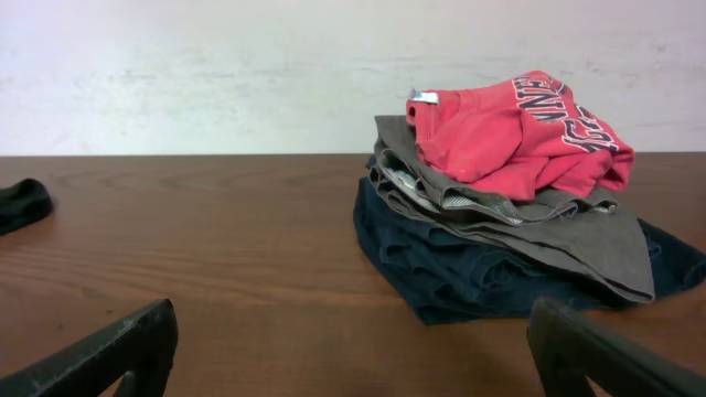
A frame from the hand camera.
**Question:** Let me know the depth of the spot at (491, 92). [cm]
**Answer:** 41.7 centimetres.

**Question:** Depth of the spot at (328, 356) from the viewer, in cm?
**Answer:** 28.2 centimetres.

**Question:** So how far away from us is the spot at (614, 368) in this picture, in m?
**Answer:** 0.064 metres.

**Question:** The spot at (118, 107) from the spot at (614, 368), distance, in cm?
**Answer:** 75.1 centimetres.

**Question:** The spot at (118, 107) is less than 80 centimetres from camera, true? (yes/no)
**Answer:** Yes.

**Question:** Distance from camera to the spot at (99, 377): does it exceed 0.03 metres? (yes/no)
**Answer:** Yes.

